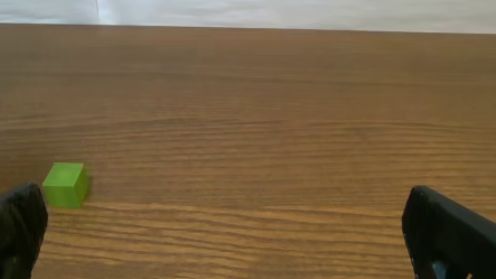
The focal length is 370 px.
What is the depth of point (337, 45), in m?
0.594
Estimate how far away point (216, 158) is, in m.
0.367
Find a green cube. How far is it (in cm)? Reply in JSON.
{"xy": [66, 184], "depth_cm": 30.3}
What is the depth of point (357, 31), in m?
0.639
